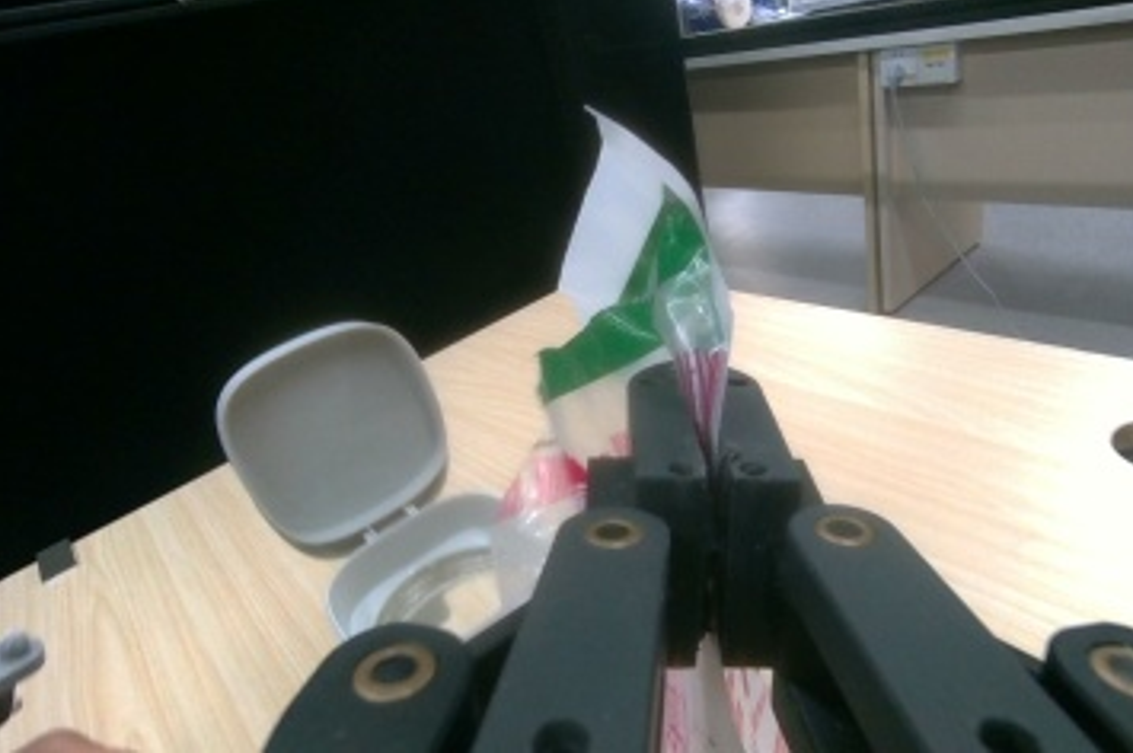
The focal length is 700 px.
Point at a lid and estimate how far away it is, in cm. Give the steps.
Pixel: (327, 406)
Endpoints: (247, 484), (425, 377)
Size in the image = √((425 - 247)² + (484 - 377)²) = 208 px
True size ≈ 7.3 cm
Distance from the camera = focal length · true size / size in the image = 700 · 7.3 / 208 = 24.6 cm
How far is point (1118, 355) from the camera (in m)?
1.599
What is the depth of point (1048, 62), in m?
1.402
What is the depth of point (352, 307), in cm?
107.0
